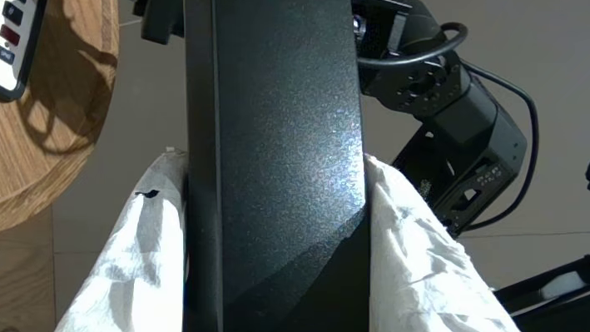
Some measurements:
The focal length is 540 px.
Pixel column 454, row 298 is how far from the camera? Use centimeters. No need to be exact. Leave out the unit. 8
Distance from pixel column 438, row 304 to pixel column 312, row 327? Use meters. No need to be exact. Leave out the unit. 0.03
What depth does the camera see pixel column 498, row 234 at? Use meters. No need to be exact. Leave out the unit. 0.94
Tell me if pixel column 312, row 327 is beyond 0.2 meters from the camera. no
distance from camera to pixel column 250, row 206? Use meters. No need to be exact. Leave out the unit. 0.10
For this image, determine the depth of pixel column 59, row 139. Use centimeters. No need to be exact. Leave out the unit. 41
